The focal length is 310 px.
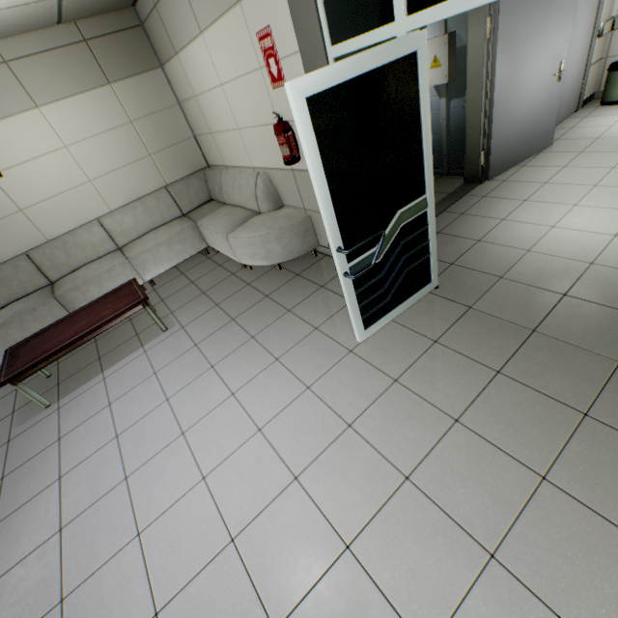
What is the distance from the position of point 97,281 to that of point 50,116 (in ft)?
7.60

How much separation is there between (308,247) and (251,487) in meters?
2.82

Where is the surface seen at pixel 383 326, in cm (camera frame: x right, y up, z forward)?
(69, -16, 285)

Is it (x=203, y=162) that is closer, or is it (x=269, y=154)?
(x=269, y=154)

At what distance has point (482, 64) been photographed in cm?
357

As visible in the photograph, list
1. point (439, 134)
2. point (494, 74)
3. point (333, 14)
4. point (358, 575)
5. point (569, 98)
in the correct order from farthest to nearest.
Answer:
1. point (569, 98)
2. point (439, 134)
3. point (494, 74)
4. point (333, 14)
5. point (358, 575)

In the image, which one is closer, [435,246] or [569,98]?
[435,246]

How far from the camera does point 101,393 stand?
332 centimetres

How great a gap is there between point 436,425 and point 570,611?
928mm

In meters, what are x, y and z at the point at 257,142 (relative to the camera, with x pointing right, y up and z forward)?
(-0.66, 2.13, 3.95)

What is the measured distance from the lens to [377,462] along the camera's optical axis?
1969mm

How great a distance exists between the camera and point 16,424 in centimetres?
334

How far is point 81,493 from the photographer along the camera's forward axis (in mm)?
2434

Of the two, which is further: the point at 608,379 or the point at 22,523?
the point at 22,523

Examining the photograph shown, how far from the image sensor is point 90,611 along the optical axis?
180 centimetres

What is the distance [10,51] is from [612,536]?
23.3 feet

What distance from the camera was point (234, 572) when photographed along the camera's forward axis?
1.75m

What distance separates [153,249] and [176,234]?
0.43 m

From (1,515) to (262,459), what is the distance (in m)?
2.26

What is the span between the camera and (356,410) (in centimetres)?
228

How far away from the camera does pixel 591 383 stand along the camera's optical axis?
1949 millimetres

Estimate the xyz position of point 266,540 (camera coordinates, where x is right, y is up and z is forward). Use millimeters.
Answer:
(-253, -1361, 1818)

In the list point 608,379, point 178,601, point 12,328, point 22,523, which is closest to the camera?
point 178,601
